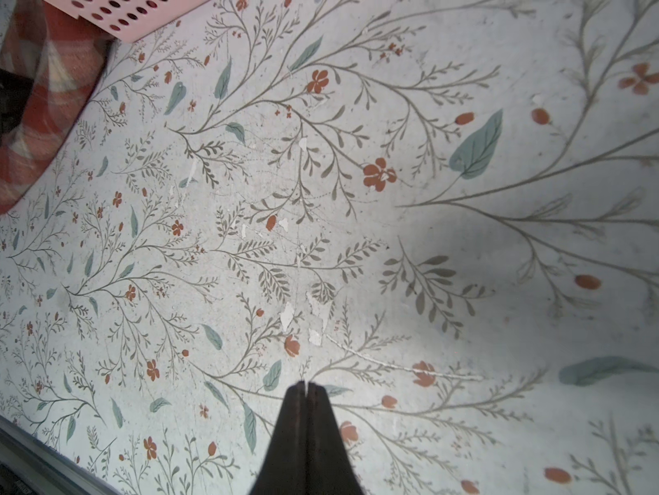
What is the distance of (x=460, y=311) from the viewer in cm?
14.8

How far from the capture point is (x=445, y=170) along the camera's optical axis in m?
0.15

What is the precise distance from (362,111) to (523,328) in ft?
0.46

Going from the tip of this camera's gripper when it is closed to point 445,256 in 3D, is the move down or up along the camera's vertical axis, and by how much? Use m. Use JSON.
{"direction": "up", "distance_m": 0.045}

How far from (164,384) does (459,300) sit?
0.818 feet

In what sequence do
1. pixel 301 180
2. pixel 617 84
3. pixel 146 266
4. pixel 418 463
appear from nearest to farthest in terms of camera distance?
pixel 617 84 < pixel 418 463 < pixel 301 180 < pixel 146 266

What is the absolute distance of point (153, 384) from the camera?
244 millimetres

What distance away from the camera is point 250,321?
0.20 m

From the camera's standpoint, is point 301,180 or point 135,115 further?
point 135,115

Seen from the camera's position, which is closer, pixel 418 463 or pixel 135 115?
pixel 418 463

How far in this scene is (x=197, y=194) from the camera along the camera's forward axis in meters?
0.23

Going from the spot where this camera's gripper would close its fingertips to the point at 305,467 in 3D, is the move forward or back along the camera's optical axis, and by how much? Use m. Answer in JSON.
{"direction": "back", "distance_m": 0.027}

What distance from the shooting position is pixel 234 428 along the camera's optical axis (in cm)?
20.4

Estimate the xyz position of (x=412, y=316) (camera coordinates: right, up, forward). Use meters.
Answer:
(0.045, -0.035, 0.157)

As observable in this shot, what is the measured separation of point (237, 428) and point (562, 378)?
199 millimetres

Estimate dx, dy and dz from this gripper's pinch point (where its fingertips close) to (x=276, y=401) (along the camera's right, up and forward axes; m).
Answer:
(-0.032, -0.049, 0.094)

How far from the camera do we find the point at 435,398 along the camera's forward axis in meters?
0.15

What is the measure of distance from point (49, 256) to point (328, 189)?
41.4 cm

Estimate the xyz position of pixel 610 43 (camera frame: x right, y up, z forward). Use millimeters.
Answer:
(124, 84, 130)

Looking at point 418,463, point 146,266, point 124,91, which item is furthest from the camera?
point 124,91

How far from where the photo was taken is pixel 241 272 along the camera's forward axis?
20.7 cm

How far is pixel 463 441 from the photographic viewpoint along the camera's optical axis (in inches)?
5.70

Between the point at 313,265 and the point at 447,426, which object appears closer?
the point at 447,426

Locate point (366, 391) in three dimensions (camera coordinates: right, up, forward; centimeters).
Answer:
(2.1, -7.9, 16.5)

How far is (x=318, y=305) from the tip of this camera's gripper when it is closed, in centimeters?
8.6

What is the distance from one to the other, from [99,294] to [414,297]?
0.33 metres
